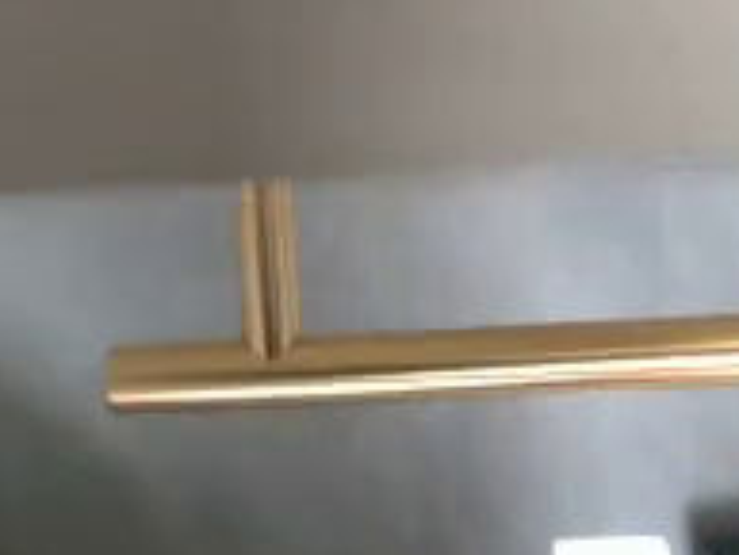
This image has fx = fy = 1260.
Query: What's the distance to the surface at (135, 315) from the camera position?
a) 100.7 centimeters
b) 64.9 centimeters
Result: b
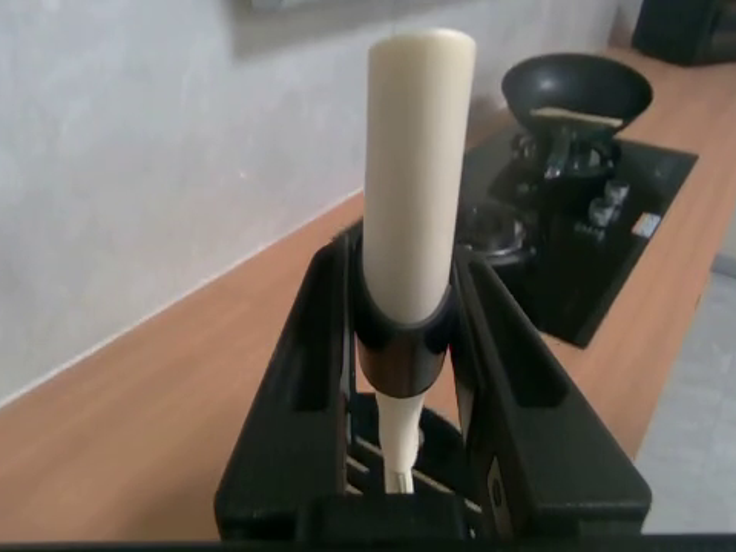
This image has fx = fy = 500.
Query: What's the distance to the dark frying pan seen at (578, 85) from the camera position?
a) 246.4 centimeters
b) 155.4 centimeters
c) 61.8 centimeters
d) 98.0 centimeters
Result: d
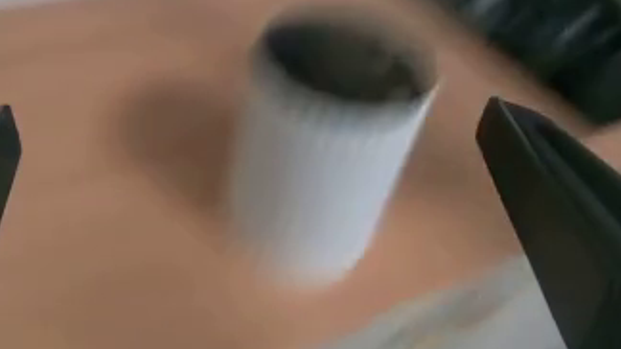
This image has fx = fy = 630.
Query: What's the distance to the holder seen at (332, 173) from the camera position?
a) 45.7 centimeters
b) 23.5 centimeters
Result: a
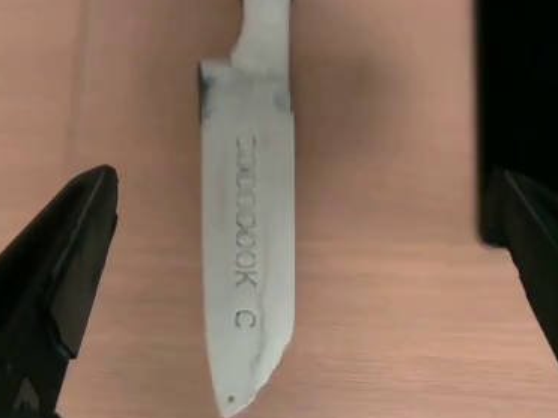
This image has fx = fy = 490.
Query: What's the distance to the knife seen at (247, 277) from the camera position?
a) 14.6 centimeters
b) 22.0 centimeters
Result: b
